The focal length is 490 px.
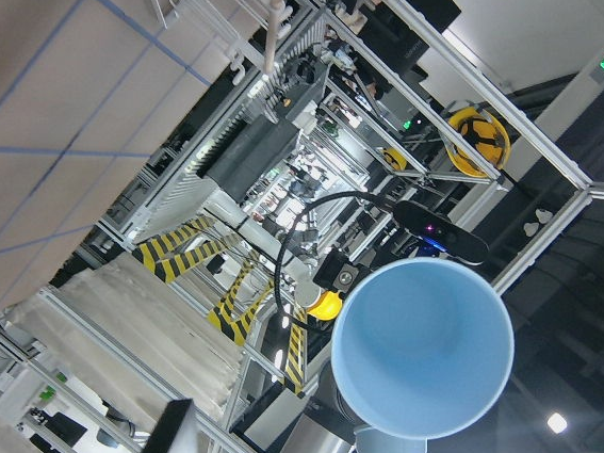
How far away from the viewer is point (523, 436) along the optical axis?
129 millimetres

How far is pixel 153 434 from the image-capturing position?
0.405 ft

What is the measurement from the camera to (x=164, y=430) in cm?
12.5

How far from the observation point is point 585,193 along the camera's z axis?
141.9cm

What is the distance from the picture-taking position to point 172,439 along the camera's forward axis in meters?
0.12

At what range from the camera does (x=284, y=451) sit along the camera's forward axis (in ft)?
1.54

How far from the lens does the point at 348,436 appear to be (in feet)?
1.46

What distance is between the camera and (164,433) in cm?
12.3
